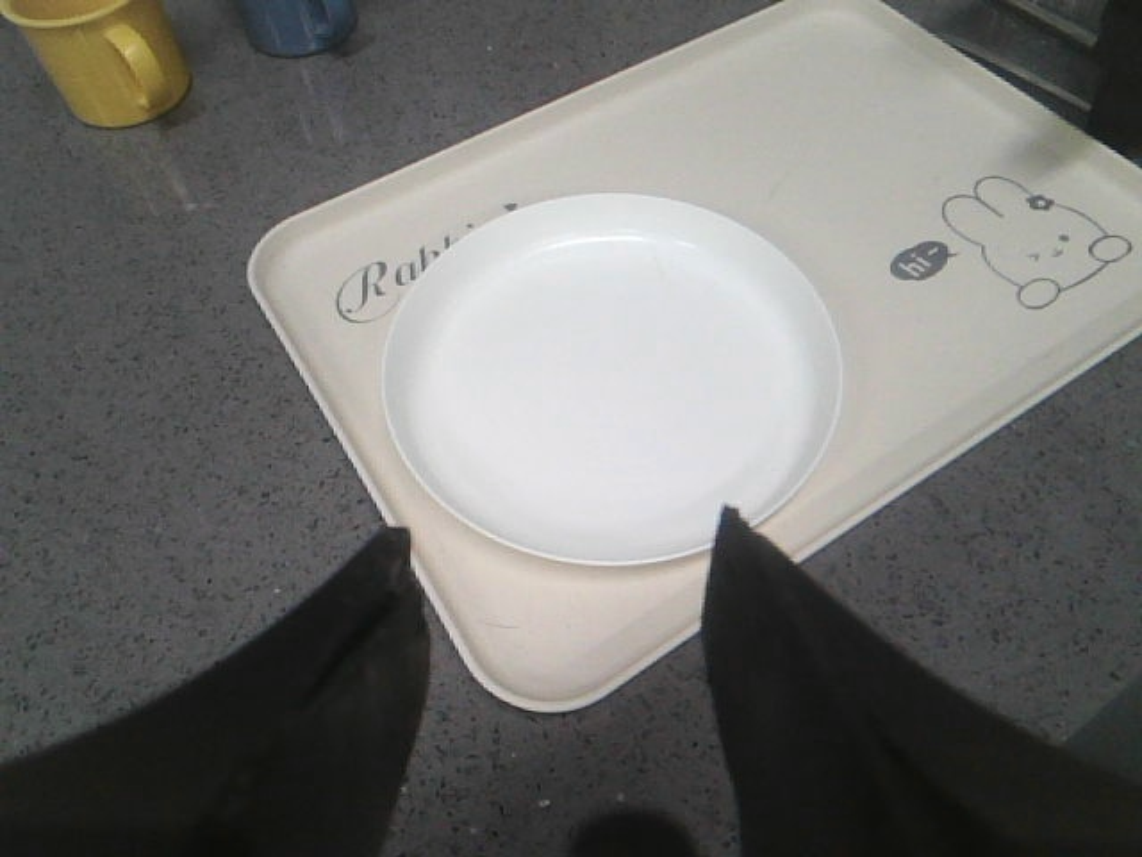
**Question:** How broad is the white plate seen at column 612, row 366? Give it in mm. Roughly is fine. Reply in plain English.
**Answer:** Measured across, the white plate seen at column 612, row 366 comes to 182 millimeters.

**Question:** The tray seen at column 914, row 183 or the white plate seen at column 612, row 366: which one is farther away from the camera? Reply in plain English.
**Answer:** Out of the tray seen at column 914, row 183 and the white plate seen at column 612, row 366, the one further from the camera is the tray.

